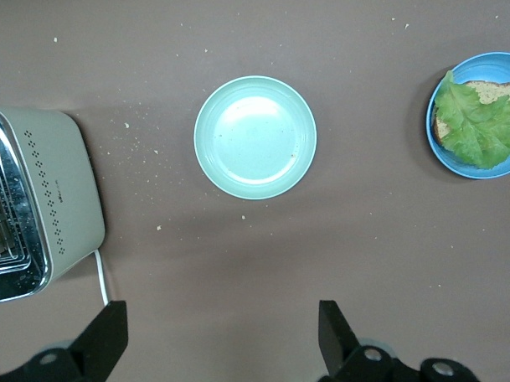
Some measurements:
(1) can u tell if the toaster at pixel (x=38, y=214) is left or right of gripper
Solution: Left
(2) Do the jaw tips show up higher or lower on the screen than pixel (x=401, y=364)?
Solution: Higher
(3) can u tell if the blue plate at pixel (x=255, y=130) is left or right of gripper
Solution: Right
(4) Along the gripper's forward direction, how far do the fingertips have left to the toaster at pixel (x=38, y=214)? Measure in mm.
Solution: 233 mm
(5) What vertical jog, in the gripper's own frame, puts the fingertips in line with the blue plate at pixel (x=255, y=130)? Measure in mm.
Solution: Up by 119 mm
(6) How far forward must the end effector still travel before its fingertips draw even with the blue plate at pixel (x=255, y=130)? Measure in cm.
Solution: 38.7 cm
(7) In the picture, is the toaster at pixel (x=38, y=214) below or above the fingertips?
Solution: Above
